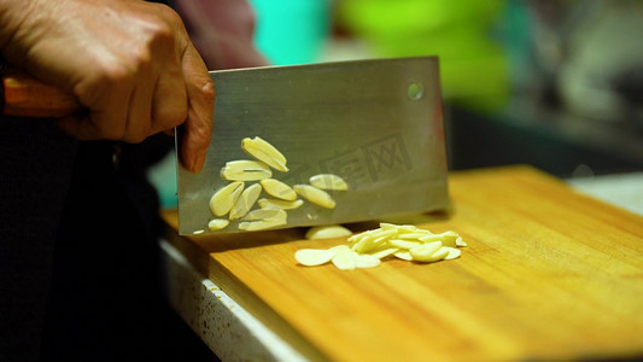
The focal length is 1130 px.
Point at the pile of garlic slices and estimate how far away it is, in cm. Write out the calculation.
Location: (385, 247)
Edges: (294, 257), (462, 240)
Size in pixels = √((462 − 294)² + (257 − 240)²) = 169 px
Real size ≈ 10.1 cm
Depth = focal length × real size / size in pixels = 1130 × 10.1 / 169 = 67.5 cm
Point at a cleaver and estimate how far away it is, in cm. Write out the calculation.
Location: (328, 139)
Edges: (179, 163), (442, 127)
Size in pixels = √((442 − 179)² + (163 − 127)²) = 265 px
Real size ≈ 16.9 cm
Depth = focal length × real size / size in pixels = 1130 × 16.9 / 265 = 72.1 cm
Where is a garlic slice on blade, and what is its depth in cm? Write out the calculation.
Location: (264, 152)
Edges: (243, 139), (287, 168)
Size in pixels = √((287 − 243)² + (168 − 139)²) = 53 px
Real size ≈ 3.3 cm
Depth = focal length × real size / size in pixels = 1130 × 3.3 / 53 = 70.4 cm
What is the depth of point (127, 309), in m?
0.81
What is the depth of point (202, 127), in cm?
67.2
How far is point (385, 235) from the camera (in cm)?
67.9
